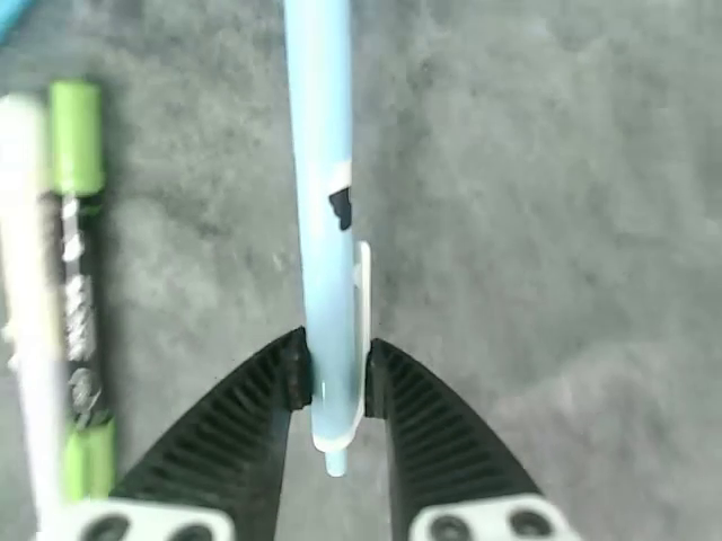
Q1. depth from camera for the pale blue pen at pixel (318,169)
(in metres) A rough figure will do. Tell me briefly.
A1. Looking through the camera, the pale blue pen at pixel (318,169) is about 0.10 meters away.

Q2. Estimate depth: the spot at pixel (135,60). (in metres) A rough figure will do. Tell me briefly.
A2. In camera coordinates, the spot at pixel (135,60) has a depth of 0.12 meters.

Q3. Tell me how far into the scene the spot at pixel (184,428) sits, measured from the camera. (in metres) A rough figure will do. Tell me briefly.
A3. The spot at pixel (184,428) appears at a camera distance of 0.09 meters.

